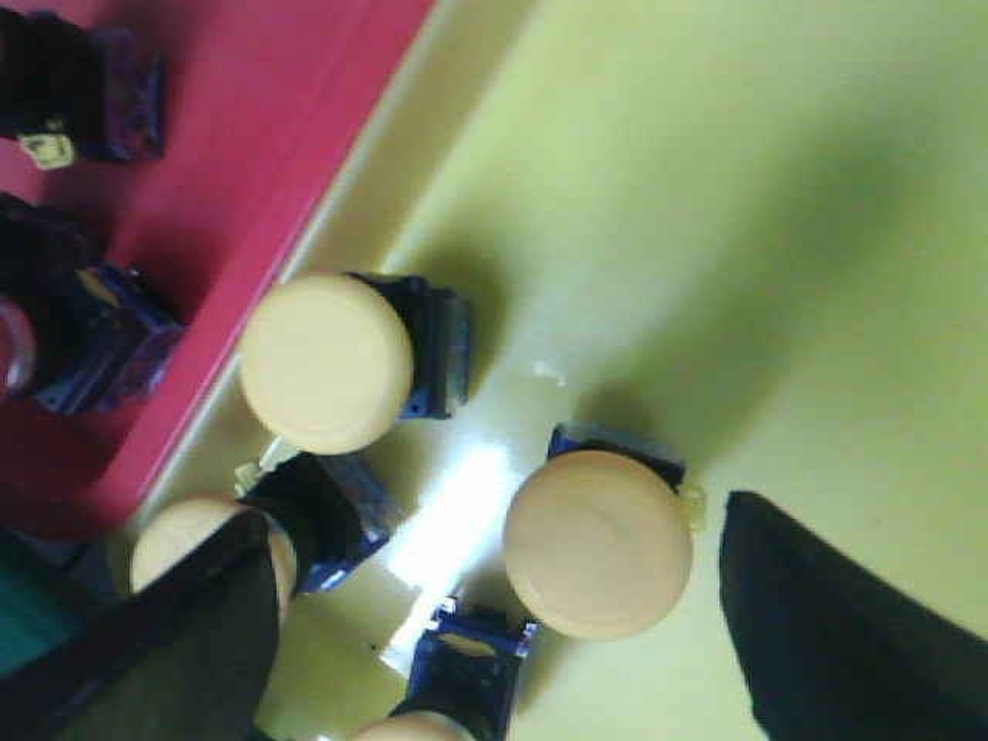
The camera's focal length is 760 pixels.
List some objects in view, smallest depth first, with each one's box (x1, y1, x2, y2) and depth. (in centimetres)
1. beige push button: [239, 275, 414, 454]; 15.9 cm
2. beige push button: [503, 451, 692, 639]; 16.5 cm
3. beige push button: [131, 497, 296, 610]; 17.0 cm
4. yellow plastic bin: [116, 0, 988, 741]; 21.3 cm
5. red plastic bin: [0, 0, 432, 540]; 23.8 cm

